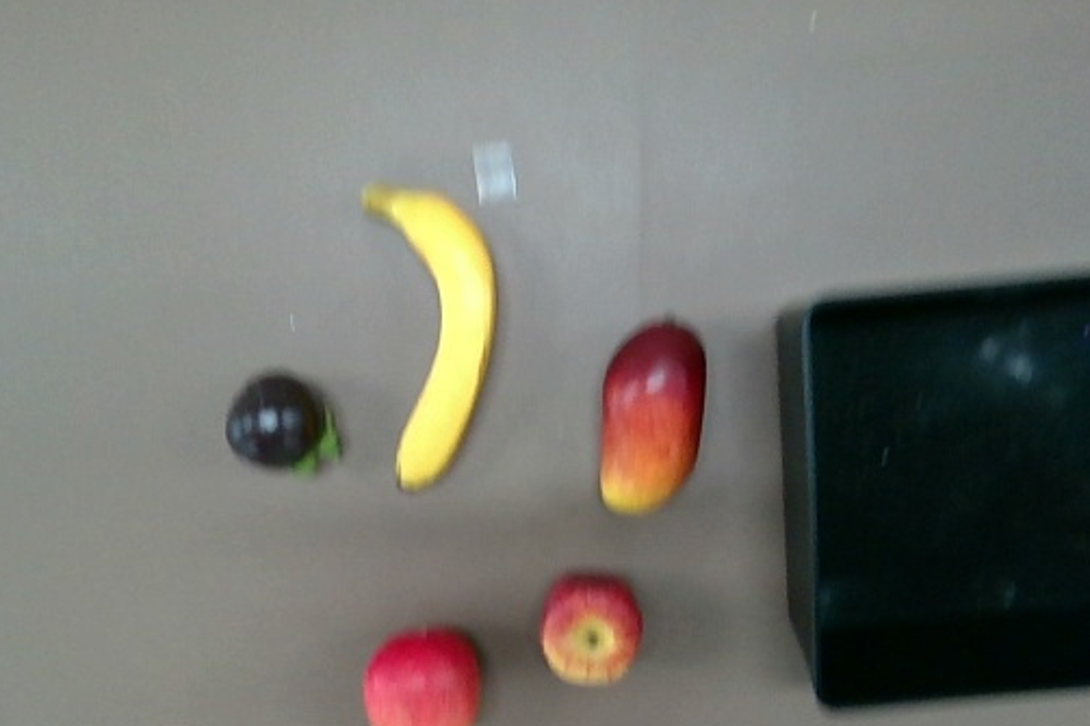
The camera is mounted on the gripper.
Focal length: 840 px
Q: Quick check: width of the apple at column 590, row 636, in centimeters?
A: Looks like 6.2 centimeters.
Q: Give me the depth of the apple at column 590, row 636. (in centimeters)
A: It's about 52.0 centimeters away.
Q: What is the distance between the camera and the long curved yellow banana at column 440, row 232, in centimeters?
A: It's roughly 50.9 centimeters from the lens.
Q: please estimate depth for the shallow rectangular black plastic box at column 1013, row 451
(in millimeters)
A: The camera is 552 millimeters from the shallow rectangular black plastic box at column 1013, row 451.
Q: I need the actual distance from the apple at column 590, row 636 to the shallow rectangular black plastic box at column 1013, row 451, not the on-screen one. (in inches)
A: Straight line: 12.0 inches.
